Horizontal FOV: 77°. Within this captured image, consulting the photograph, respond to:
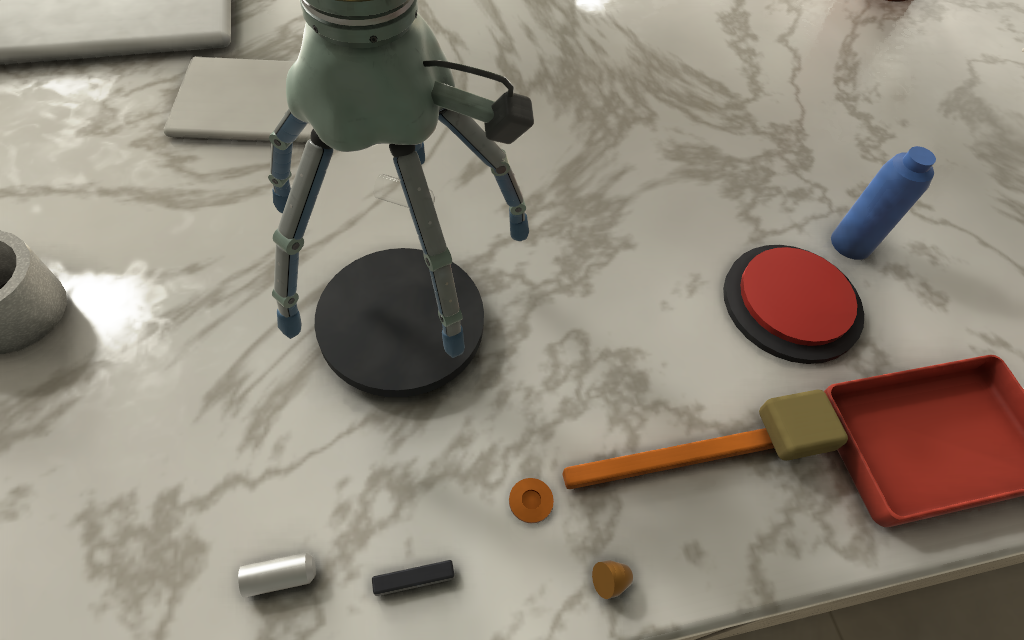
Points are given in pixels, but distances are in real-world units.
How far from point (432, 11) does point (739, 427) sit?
0.657 meters

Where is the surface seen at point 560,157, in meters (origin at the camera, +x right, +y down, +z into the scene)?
(0.055, -0.183, 0.732)

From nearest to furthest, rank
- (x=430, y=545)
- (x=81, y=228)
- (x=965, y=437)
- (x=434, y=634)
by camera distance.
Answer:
(x=434, y=634)
(x=430, y=545)
(x=965, y=437)
(x=81, y=228)

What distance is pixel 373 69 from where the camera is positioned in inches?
13.26

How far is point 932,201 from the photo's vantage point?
73.2 centimetres

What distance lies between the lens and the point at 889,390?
59.5cm

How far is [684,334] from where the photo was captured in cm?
61.7

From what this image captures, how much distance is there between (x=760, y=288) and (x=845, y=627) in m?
1.036

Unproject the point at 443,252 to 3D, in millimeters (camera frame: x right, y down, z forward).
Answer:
(-43, -42, 404)

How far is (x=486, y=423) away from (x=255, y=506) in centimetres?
19.4

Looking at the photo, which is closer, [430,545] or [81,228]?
[430,545]

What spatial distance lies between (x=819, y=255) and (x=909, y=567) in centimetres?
31.1

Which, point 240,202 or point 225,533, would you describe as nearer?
point 225,533

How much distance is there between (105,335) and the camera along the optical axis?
1.895 ft

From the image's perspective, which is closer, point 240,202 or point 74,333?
point 74,333

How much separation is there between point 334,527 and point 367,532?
2.6 centimetres

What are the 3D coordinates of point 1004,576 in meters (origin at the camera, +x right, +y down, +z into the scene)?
(1.047, 0.545, 1.379)

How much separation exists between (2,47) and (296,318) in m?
0.600

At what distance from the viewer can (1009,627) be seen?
132.5 cm

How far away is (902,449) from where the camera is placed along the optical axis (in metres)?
0.565

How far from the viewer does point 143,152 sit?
695 mm

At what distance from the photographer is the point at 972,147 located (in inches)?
30.92

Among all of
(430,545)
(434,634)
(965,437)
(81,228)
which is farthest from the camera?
(81,228)
